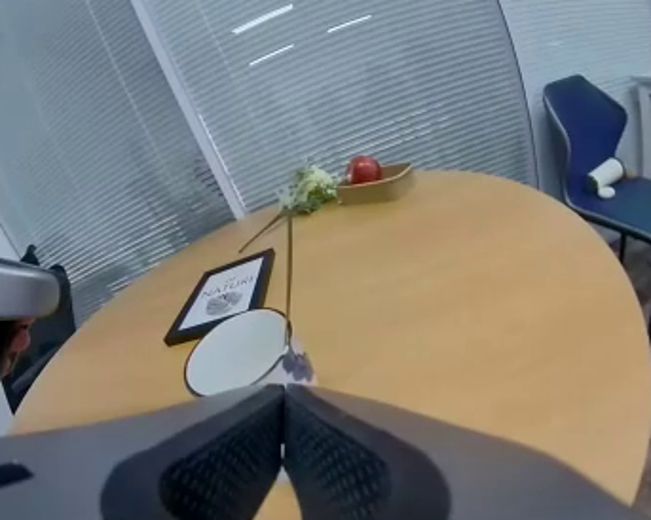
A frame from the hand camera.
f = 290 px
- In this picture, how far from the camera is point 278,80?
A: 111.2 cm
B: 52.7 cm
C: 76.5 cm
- C
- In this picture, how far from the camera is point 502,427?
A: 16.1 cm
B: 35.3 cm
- A
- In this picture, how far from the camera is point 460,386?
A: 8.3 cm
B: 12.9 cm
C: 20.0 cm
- C
